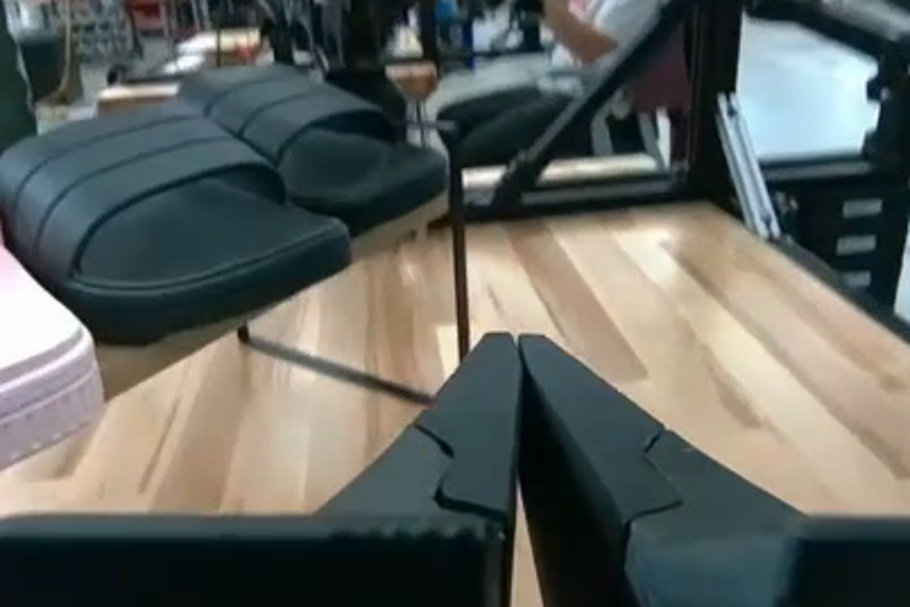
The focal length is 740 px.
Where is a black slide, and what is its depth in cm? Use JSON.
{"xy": [155, 227], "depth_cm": 26.0}
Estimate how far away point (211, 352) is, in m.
0.55
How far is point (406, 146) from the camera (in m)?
0.37
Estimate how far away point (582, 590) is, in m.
0.07
